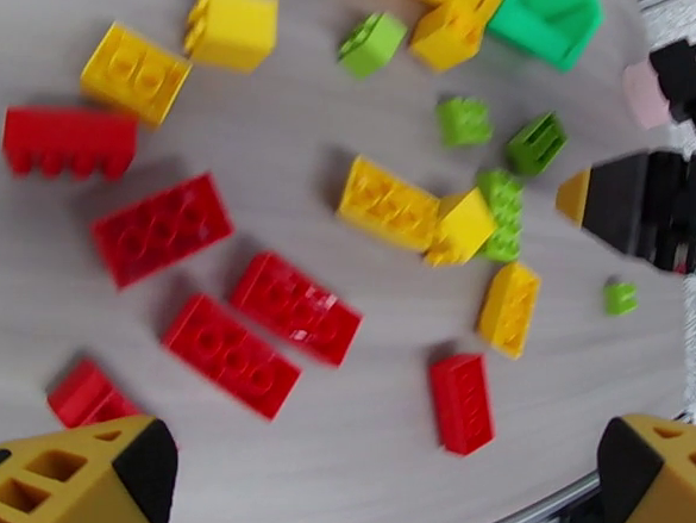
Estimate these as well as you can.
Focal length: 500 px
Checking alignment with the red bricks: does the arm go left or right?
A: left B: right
A
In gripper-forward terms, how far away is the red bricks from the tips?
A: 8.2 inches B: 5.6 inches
B
